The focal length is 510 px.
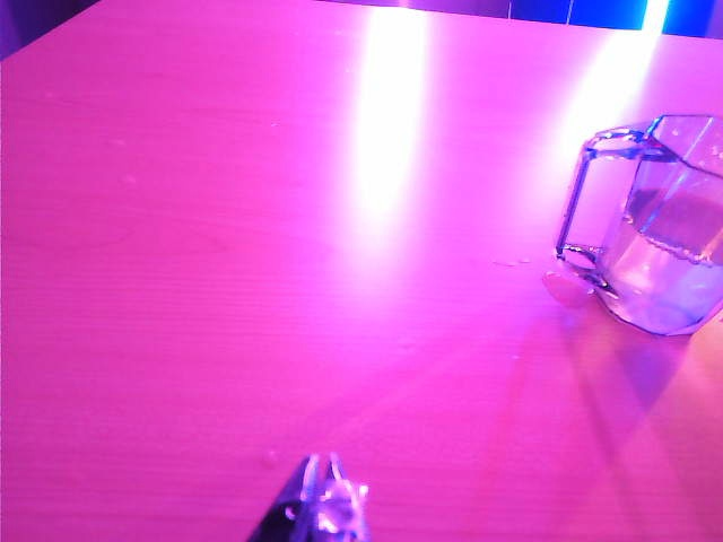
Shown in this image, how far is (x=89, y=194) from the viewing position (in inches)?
14.10

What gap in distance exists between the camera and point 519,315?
0.300 metres

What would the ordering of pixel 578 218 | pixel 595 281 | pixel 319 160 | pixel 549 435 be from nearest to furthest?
pixel 549 435
pixel 595 281
pixel 578 218
pixel 319 160

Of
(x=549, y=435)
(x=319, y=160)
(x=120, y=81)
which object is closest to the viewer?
(x=549, y=435)

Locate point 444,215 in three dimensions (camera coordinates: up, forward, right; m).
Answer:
(0.042, 0.375, 0.054)

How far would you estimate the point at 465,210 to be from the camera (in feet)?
1.251

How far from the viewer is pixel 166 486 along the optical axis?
20.8 cm

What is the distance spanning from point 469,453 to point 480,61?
54.7cm

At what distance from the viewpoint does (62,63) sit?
0.530 m

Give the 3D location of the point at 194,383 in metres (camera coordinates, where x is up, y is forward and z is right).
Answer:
(-0.053, 0.247, -0.085)

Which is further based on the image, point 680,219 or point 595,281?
point 595,281

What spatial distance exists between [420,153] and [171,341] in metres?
0.271

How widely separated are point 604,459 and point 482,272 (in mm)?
131

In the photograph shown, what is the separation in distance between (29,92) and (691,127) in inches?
21.00

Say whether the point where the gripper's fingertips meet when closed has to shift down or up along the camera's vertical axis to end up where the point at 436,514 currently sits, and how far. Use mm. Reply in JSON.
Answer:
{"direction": "down", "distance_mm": 60}

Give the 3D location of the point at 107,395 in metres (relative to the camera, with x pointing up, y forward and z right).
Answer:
(-0.057, 0.238, -0.121)

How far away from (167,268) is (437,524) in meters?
0.208

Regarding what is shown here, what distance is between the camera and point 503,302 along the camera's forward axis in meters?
0.308

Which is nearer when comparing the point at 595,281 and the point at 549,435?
the point at 549,435

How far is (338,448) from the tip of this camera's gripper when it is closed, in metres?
0.138

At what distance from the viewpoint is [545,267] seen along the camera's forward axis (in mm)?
338

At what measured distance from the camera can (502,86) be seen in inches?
22.97

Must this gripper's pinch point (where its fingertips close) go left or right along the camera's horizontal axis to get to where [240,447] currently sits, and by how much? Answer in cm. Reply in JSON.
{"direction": "left", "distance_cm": 4.8}

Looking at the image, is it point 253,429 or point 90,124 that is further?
point 90,124

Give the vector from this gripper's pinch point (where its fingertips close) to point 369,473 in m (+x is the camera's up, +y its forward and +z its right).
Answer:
(-0.048, 0.124, 0.009)

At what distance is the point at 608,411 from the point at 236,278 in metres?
0.214

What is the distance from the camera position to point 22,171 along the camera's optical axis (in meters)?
0.374
